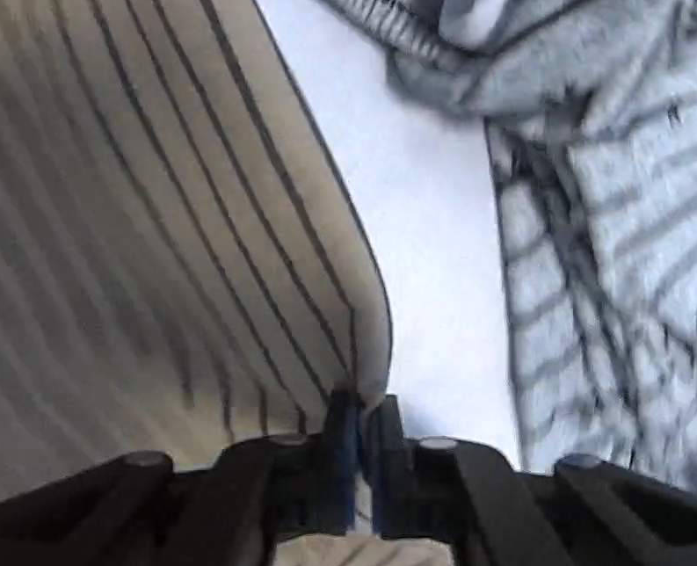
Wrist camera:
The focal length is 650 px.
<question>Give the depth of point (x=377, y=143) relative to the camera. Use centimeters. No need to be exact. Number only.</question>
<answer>22</answer>
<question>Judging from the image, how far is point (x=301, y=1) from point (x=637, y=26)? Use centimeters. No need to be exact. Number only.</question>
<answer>11</answer>
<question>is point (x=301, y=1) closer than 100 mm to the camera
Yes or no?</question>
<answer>No</answer>
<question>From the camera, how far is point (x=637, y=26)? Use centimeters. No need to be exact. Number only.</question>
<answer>15</answer>
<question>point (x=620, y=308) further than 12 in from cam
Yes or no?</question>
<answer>No</answer>
